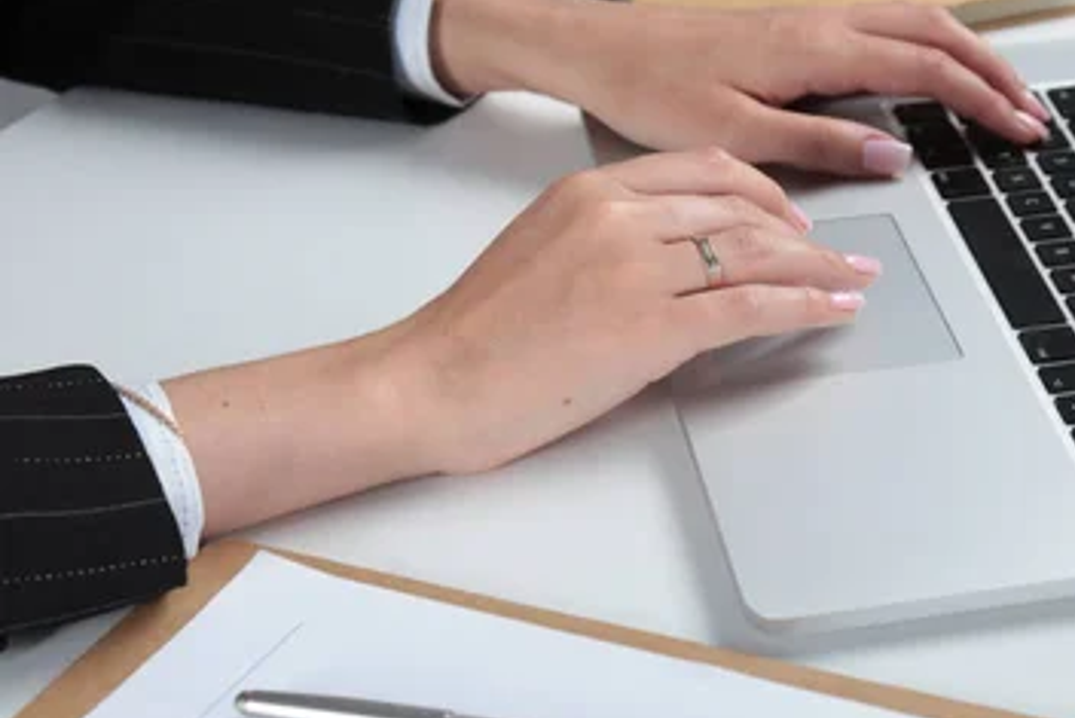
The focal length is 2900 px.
Input: What's the camera depth reading for the point at (587,300) in millimetres?
Output: 904 millimeters.
Input: Depth estimate for the laptop key located at (1006,264), please. Give it in millimetres.
Output: 976 millimeters.
Input: From the camera, how far is the point at (484,142) in millimetres?
Output: 1083 millimeters.
Input: Need to know the nearer one: the point at (209,646) or the point at (621,35).
Output: The point at (209,646).
Input: What is the distance between the laptop key located at (1006,264) and the point at (621,35), measured point to point in millimetres?
Output: 196 millimeters.
